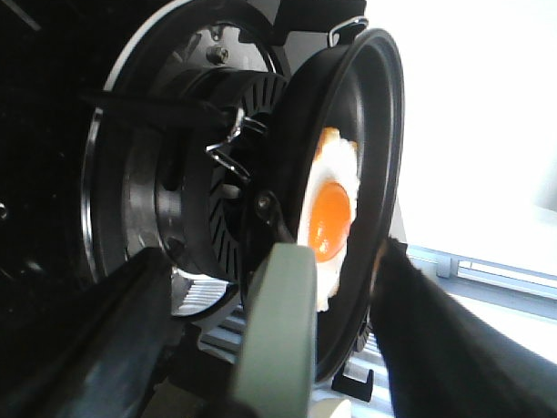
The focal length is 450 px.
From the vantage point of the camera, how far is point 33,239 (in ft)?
0.549

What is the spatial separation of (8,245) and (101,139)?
0.048m

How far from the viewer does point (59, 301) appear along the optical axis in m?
0.184

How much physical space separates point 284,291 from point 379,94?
179 mm

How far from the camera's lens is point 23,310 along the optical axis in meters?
0.170

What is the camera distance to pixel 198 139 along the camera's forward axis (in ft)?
0.614

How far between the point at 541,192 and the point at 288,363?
2.433 feet

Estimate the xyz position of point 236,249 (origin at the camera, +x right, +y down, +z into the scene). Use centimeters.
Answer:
(-2.2, 2.1, 23.4)

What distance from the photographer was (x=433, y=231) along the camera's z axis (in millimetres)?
1015

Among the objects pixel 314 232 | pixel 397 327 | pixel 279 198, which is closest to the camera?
pixel 397 327

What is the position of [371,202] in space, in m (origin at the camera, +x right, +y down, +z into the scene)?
(0.060, -0.004, 0.285)

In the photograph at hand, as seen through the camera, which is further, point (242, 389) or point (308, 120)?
point (308, 120)

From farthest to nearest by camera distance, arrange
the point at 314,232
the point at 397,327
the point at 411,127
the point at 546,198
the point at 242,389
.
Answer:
the point at 546,198, the point at 411,127, the point at 314,232, the point at 397,327, the point at 242,389

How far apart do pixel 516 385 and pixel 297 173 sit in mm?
99

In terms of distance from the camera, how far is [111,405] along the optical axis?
83 mm

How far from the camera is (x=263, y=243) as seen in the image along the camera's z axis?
0.155 metres

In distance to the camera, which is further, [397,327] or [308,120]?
[308,120]

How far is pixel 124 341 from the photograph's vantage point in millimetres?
85

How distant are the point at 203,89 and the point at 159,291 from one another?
0.414 ft

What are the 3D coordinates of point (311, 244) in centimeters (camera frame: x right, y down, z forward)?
(1.6, 1.7, 21.3)

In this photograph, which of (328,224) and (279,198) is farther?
(328,224)

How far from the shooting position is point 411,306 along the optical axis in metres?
0.097

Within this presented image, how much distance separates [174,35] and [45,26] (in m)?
0.052
